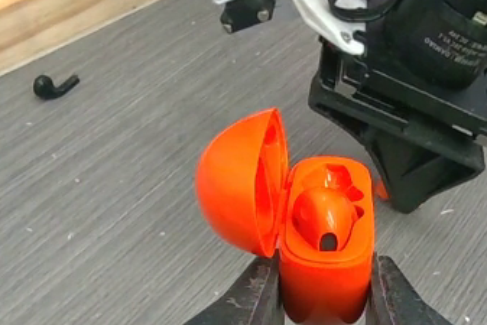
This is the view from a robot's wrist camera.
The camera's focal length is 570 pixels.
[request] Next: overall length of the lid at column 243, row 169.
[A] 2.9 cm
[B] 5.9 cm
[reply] A
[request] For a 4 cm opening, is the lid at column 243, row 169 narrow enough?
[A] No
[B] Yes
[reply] B
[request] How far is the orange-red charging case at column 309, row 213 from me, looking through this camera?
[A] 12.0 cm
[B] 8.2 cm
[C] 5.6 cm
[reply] A
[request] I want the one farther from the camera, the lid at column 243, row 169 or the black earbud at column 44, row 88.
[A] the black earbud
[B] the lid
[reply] A
